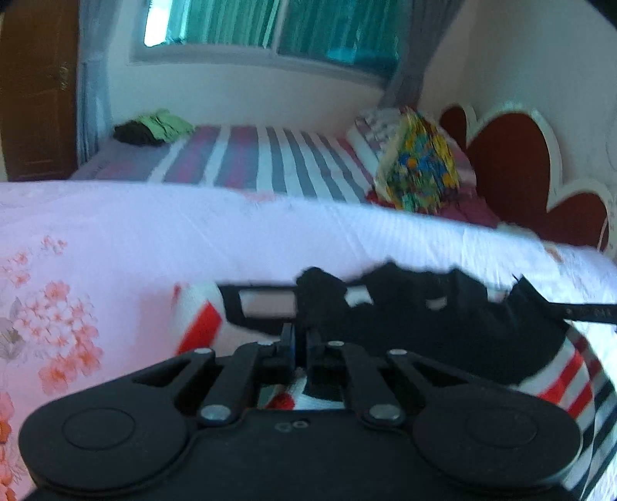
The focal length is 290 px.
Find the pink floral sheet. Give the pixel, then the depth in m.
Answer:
(116, 246), 0.225 m

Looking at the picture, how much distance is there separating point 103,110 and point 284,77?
42.05 inches

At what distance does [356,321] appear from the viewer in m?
0.20

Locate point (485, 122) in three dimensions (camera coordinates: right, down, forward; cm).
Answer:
(100.4, -77.1, 119.0)

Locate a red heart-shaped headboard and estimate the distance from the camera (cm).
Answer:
(513, 170), 105.8 cm

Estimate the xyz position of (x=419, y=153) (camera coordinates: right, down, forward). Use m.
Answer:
(0.503, -0.473, 1.091)

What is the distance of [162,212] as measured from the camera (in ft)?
0.92

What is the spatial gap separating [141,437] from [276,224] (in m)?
0.27

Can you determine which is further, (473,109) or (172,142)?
(473,109)

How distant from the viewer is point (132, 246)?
230mm

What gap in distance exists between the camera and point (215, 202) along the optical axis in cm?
31.2

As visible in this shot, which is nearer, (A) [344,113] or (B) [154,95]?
(B) [154,95]

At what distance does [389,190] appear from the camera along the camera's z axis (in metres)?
1.10

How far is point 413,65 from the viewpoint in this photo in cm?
132.5

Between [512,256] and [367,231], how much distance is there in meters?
0.27

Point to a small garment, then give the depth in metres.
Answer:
(455, 331), 0.216 metres

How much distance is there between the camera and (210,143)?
1185mm

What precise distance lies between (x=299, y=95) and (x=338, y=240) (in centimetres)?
147.6

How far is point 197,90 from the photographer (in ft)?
4.26

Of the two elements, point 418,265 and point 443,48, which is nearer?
point 418,265
